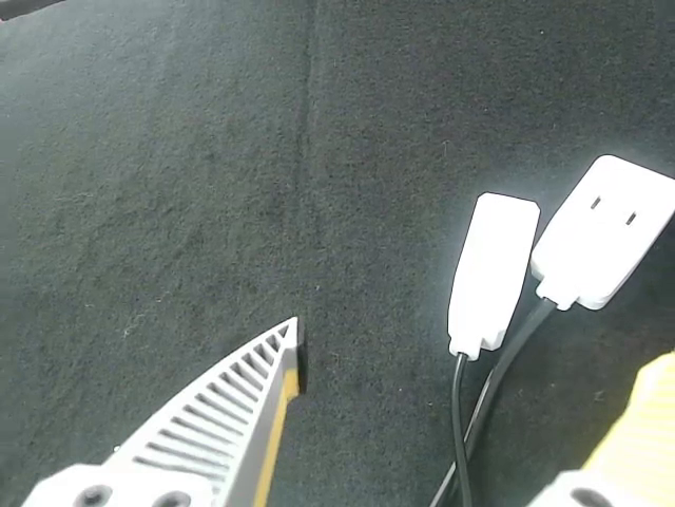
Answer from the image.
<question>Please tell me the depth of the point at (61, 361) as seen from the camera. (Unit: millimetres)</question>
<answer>Roughly 225 mm</answer>
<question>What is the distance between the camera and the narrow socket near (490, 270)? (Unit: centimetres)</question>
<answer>Roughly 16.4 cm</answer>
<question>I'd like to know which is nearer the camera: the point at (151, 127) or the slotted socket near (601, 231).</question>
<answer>The slotted socket near (601, 231)</answer>
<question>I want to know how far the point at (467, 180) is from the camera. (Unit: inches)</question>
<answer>Roughly 8.5 in</answer>
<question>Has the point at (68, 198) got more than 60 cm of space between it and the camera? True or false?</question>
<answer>False</answer>
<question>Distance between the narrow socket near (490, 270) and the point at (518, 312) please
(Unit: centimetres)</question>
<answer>Roughly 2.7 cm</answer>
